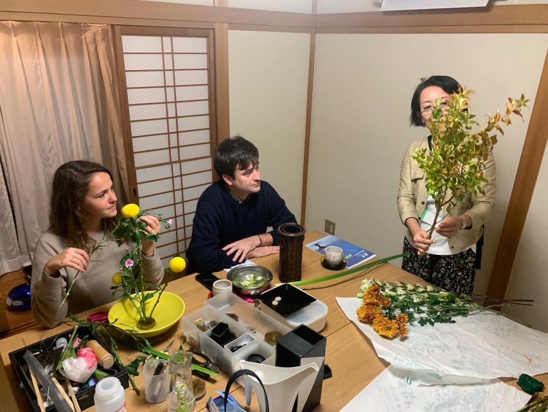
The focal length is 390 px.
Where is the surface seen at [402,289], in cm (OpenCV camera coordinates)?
(54, 35, 163)

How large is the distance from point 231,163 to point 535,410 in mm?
1572

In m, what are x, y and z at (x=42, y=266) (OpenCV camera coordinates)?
(-0.86, 0.22, 1.45)

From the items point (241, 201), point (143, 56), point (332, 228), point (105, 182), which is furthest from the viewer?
point (332, 228)

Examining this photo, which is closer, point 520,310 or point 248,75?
point 520,310

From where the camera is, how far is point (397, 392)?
3.90ft

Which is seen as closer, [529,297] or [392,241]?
[529,297]

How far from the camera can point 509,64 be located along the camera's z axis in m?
2.20

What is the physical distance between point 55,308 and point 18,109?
210cm

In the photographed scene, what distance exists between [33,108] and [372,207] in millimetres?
2693

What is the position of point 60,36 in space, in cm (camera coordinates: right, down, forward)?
(-136, -108, 247)

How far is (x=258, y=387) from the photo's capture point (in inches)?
38.9

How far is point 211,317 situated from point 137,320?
261mm

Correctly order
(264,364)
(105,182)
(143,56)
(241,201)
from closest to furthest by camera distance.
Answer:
(264,364), (105,182), (241,201), (143,56)

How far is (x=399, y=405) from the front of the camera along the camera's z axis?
114cm

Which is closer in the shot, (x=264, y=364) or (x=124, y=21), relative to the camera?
(x=264, y=364)

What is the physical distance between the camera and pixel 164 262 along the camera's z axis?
3207mm

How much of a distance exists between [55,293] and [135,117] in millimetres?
1644

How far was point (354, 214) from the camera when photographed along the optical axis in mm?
3350

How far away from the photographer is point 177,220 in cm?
317

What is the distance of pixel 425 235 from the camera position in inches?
64.6

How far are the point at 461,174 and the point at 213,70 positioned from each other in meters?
2.12

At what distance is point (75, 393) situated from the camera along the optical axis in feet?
3.46
